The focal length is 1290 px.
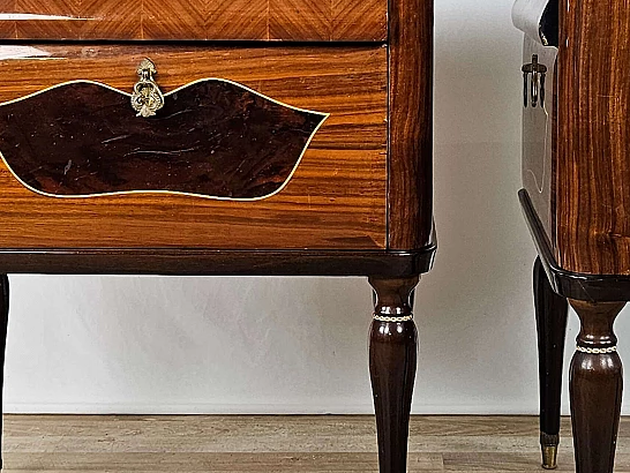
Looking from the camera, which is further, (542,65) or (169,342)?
(169,342)

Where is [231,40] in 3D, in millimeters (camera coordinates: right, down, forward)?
(-91, -213, 1406)

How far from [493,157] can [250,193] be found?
33.3 inches

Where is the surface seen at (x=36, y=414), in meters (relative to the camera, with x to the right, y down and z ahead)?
(-0.49, 0.31, 2.27)

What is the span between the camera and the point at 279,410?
88.6 inches

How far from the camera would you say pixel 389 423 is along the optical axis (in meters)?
1.49

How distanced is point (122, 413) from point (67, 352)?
0.48 feet

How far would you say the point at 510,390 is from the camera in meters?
2.23

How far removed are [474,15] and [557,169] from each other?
2.86ft

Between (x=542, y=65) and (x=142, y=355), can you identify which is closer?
(x=542, y=65)

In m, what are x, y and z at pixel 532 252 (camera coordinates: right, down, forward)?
(0.38, 0.03, 2.22)

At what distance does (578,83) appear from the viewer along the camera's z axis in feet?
4.26

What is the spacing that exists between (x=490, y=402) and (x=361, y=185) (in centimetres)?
91

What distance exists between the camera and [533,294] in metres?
2.13

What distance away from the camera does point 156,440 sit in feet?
6.94

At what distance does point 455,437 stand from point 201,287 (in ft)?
1.68

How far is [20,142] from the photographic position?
4.74 feet

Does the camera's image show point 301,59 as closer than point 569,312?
Yes

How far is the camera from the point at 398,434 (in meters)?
1.50

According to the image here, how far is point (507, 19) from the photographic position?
215 cm

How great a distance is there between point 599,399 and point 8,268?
0.67 metres
